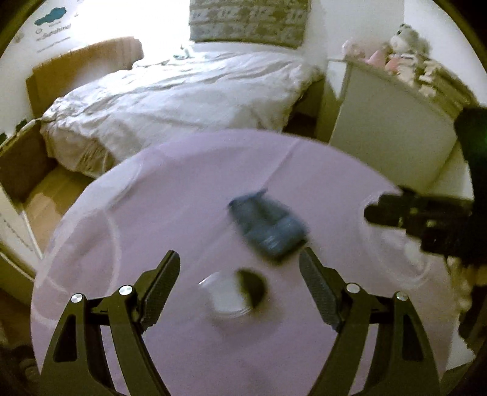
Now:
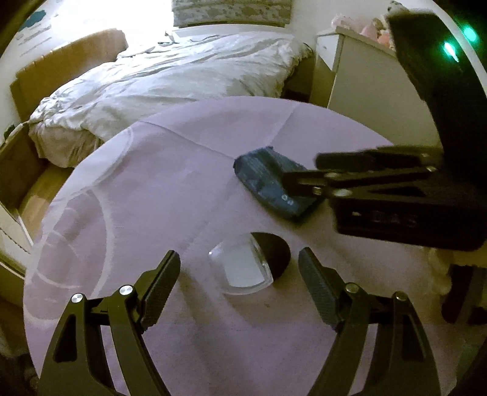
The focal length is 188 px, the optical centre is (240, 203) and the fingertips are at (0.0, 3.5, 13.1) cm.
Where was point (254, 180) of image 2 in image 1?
[243, 223]
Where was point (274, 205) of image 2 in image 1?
[260, 245]
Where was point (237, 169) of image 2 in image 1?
[230, 211]
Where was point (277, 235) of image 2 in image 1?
[259, 271]
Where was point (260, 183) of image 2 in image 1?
[248, 226]
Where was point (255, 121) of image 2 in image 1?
[254, 159]
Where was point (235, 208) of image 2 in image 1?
[226, 245]
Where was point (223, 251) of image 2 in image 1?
[213, 281]
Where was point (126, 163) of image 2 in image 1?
[134, 192]
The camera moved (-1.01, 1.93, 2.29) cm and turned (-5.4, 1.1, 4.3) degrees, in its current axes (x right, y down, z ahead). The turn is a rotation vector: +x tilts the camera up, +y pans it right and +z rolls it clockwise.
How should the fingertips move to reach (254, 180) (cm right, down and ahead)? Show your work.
Match in image 1: (243, 223)
Lens distortion: small
Corrected for the turn = (243, 223) rotated by (5.4, -1.1, -4.3) degrees = (240, 205)
Shift in y = 205 - 180 = 25 px
Pixels from centre = 205 - 203 = 2 px
Depth = (focal length · move down - pixels from centre · move ahead) / shift = (188 · 1.93 - 2 · 2.29) / 25 = (362.84 - 4.58) / 25 = 358.26 / 25 = 14.3 cm
Right of the camera = (x - centre x) · depth / focal length = (254 - 240) · 14.3 / 188 = 1.1 cm
Down from the camera = (y - centre y) · depth / focal length = (180 - 203) · 14.3 / 188 = -1.7 cm
Offset = (right, down, depth) - fingertips = (1.1, -1.7, 14.3) - (0.0, 3.5, 13.1) = (1.1, -5.2, 1.2) cm
Would closing now pinch that exact spot? no
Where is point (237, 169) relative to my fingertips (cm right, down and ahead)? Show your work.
Match in image 1: (230, 211)
Lens distortion: small
Corrected for the turn = (230, 211) rotated by (5.4, -1.1, -4.3) degrees = (226, 194)
Shift in y = 194 - 169 = 25 px
Pixels from centre = 194 - 203 = -9 px
Depth = (focal length · move down - pixels from centre · move ahead) / shift = (188 · 1.93 - (-9) · 2.29) / 25 = (362.84 - (-20.61)) / 25 = 383.45 / 25 = 15.3 cm
Right of the camera = (x - centre x) · depth / focal length = (237 - 240) · 15.3 / 188 = -0.2 cm
Down from the camera = (y - centre y) · depth / focal length = (169 - 203) · 15.3 / 188 = -2.8 cm
Offset = (right, down, depth) - fingertips = (-0.2, -2.8, 15.3) - (0.0, 3.5, 13.1) = (-0.2, -6.3, 2.2) cm
Would closing now pinch that exact spot? no
